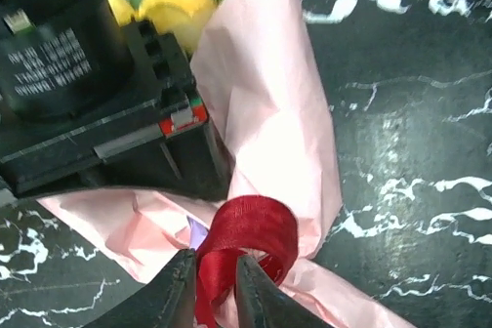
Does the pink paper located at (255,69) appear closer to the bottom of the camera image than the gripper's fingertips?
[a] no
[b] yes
a

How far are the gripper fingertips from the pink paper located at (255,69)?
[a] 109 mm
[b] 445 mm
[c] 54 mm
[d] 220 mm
a

